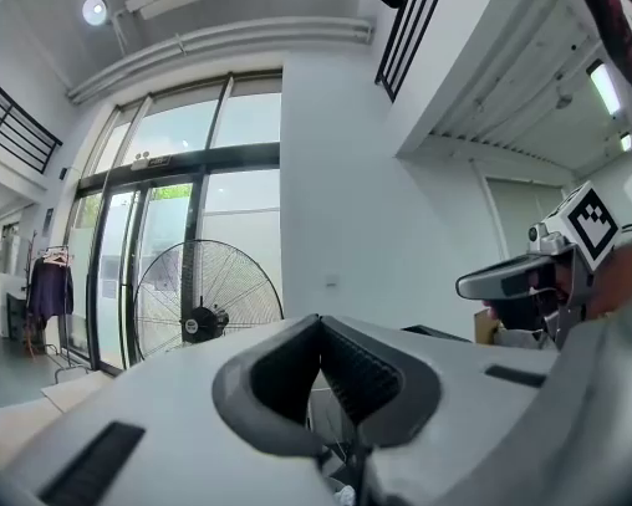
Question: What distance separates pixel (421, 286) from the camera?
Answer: approximately 1.48m

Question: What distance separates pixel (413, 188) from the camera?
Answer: approximately 1.62m

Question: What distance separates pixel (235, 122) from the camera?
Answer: approximately 1.95m

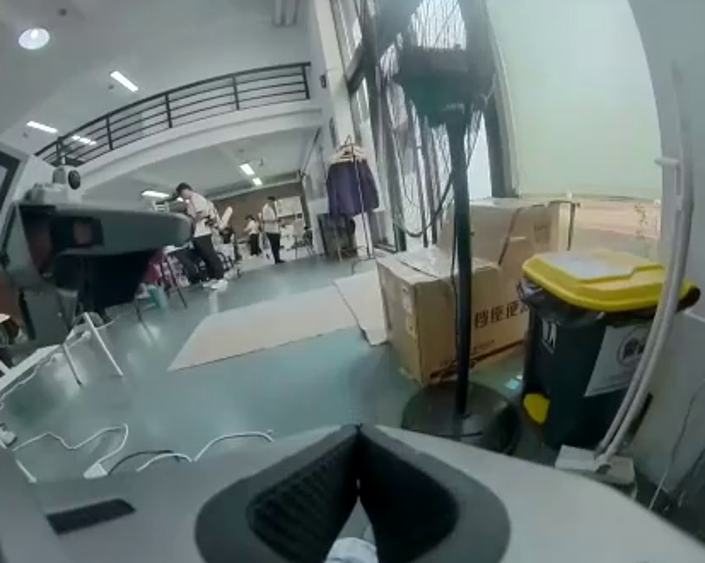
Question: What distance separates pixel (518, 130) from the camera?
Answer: approximately 1.13m

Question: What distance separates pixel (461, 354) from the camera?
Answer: approximately 0.68m

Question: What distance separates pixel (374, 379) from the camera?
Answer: approximately 1.08m

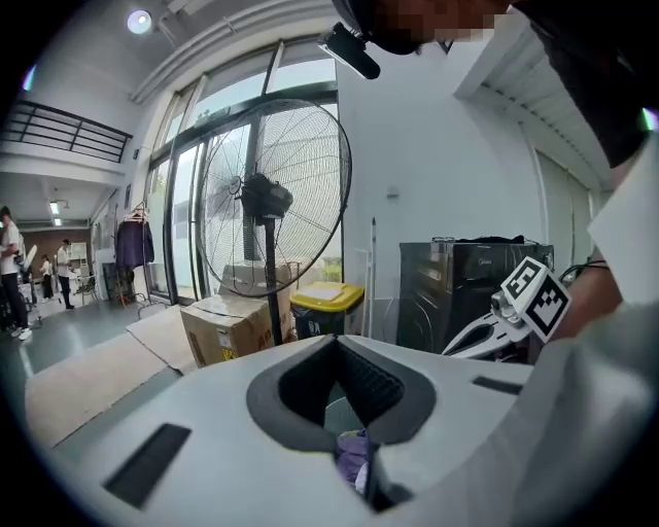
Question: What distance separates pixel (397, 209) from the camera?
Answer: approximately 1.03m

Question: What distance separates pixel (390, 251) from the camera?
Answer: approximately 1.06m

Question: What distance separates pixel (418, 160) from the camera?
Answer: approximately 0.97m

